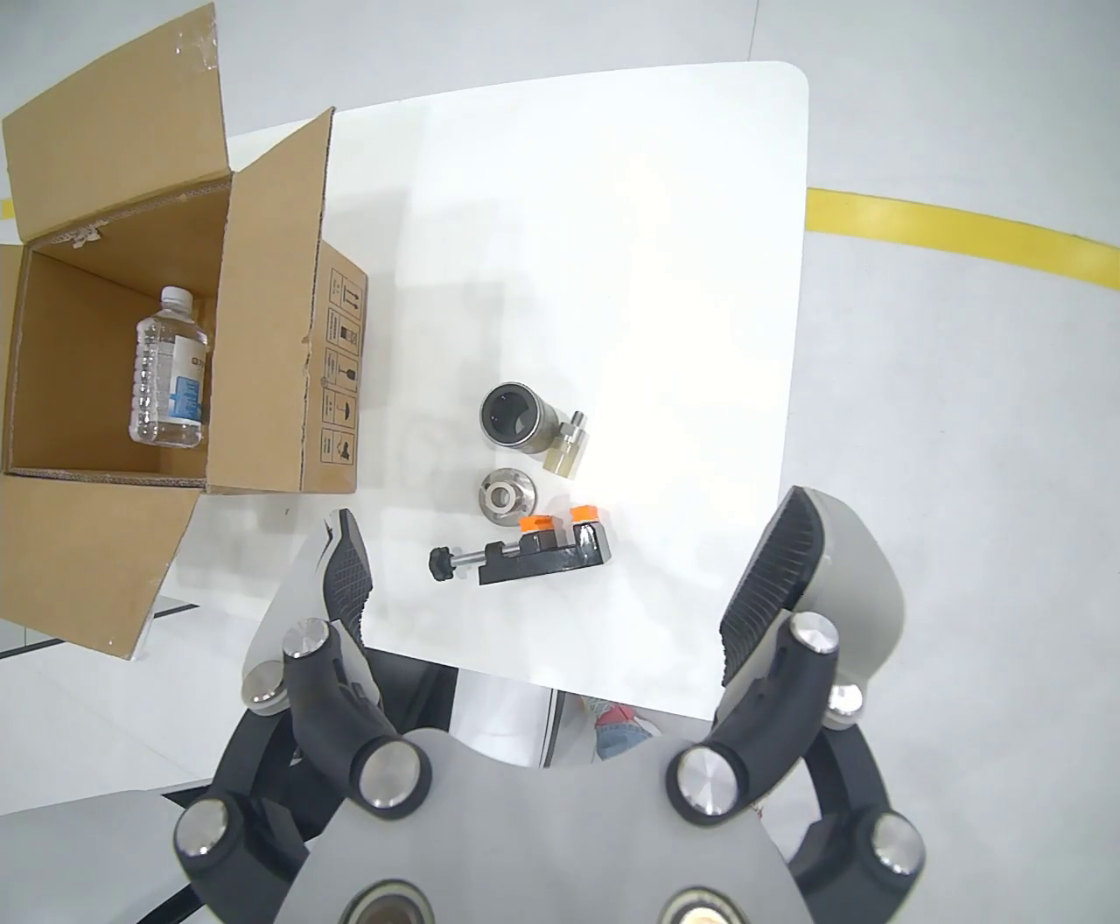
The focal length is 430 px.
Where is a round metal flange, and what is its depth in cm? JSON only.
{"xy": [507, 495], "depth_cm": 39.9}
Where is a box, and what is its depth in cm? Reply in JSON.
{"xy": [263, 289], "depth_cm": 26.5}
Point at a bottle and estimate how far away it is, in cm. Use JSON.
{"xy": [168, 372], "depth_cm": 45.7}
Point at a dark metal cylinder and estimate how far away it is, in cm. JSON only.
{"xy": [516, 419], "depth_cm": 35.4}
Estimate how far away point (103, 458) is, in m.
0.461
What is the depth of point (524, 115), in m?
0.412
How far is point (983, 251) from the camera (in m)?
0.832
